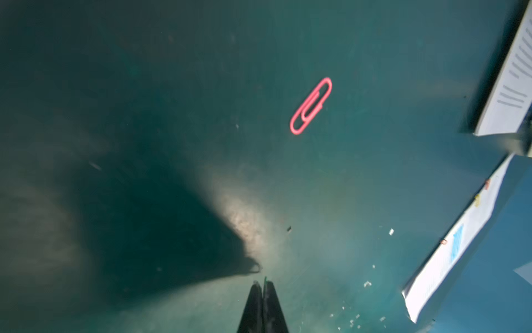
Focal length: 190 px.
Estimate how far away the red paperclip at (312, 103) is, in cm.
8.6
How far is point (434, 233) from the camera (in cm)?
26.0
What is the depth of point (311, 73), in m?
0.081
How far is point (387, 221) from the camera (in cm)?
17.2
